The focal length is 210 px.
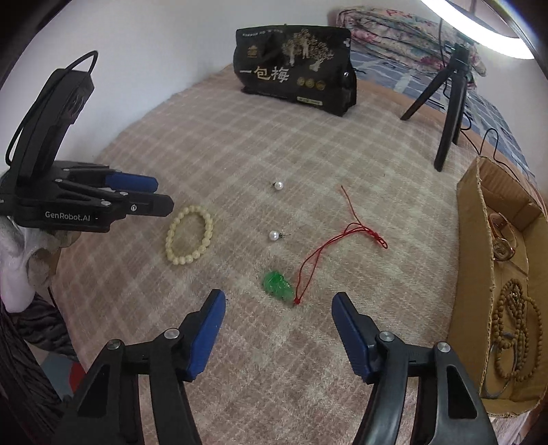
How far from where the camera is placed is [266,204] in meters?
0.205

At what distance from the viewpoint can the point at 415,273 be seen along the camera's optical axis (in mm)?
154

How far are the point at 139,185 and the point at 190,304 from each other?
12.9 cm

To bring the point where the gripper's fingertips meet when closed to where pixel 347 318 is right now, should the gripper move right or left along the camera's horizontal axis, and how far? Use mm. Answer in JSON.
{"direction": "right", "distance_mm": 32}

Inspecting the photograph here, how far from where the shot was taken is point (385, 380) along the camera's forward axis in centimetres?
4.8

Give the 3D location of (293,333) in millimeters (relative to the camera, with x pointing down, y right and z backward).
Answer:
(72, 13, -145)

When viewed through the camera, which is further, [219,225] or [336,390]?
[219,225]

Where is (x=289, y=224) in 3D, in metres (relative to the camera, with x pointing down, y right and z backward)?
(-0.012, 0.013, -0.190)

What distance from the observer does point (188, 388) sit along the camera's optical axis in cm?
12.7

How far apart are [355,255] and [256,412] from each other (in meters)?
0.151

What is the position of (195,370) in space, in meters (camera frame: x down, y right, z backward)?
(0.048, -0.029, -0.061)

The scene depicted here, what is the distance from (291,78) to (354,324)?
36.7cm

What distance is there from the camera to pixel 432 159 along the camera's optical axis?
0.753ft

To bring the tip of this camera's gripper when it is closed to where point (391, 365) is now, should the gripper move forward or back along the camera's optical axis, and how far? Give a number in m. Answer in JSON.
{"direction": "back", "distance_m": 0.075}

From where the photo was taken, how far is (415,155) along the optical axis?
0.232 metres

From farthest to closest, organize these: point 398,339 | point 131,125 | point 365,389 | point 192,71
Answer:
point 192,71 > point 131,125 > point 365,389 > point 398,339

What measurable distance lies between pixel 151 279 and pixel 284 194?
0.159m

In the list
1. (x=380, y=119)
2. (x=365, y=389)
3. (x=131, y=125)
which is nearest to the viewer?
(x=365, y=389)

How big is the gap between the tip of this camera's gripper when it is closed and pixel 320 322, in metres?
0.046

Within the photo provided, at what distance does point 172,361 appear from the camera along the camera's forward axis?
0.185 ft

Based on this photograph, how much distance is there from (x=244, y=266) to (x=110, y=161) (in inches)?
14.53

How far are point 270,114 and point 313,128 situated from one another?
0.079m

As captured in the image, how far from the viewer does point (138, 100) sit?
34.7 centimetres

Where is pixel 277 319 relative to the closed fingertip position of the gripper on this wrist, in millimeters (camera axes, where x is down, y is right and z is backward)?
(25, 0, -22)

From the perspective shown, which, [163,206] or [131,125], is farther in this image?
[131,125]

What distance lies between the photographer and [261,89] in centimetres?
33.2

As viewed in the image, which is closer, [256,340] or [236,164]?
[256,340]
